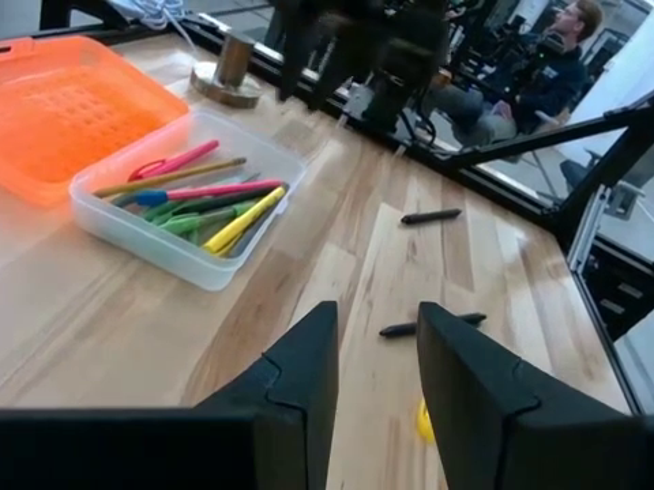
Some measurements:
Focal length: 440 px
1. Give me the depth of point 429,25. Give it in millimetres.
The depth is 328 mm.
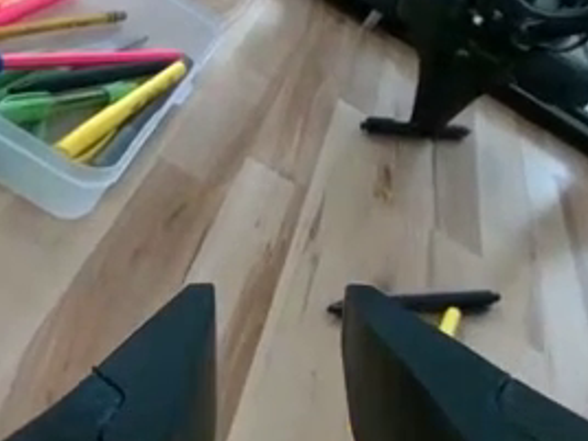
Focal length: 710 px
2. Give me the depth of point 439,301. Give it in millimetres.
The depth is 427 mm.
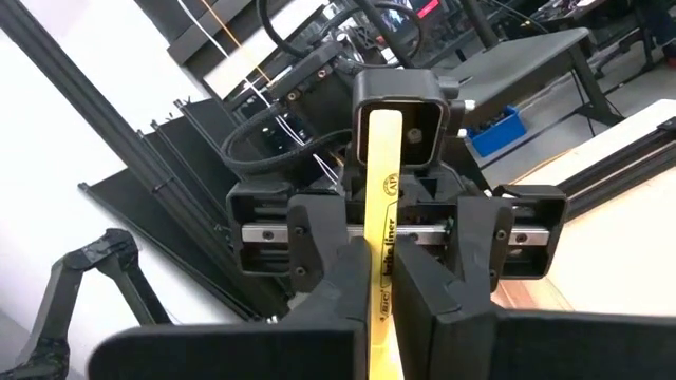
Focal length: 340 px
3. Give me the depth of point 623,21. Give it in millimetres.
The depth is 2758 mm.
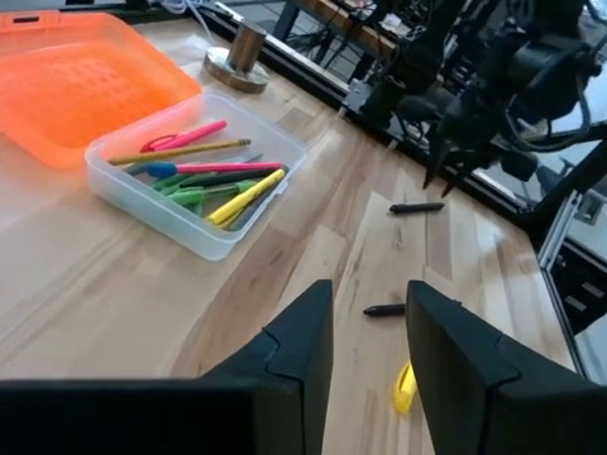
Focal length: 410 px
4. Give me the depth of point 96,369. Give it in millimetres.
The depth is 238 mm.
